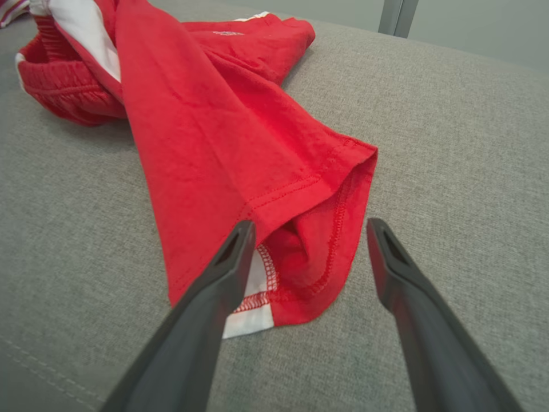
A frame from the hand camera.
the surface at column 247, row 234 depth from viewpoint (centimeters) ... 9.7
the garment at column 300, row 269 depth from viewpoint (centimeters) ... 12.9
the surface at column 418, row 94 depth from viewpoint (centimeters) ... 22.3
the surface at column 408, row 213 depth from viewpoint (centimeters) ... 15.1
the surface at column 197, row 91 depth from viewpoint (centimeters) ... 16.9
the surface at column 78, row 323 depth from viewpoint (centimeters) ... 14.0
